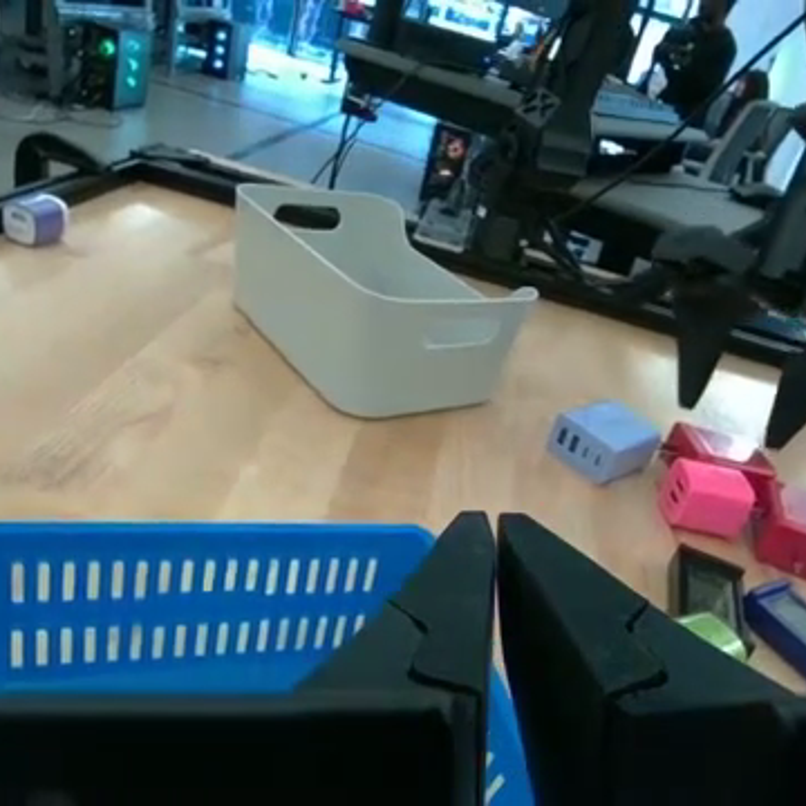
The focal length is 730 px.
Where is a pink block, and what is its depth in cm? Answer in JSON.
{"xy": [704, 491], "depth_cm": 40.8}
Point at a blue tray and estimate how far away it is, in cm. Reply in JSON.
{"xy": [88, 607], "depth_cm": 23.3}
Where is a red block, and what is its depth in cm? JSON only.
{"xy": [804, 538], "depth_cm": 40.0}
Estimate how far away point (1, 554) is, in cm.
21.3
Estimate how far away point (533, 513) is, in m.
0.398
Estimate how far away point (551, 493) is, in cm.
41.9
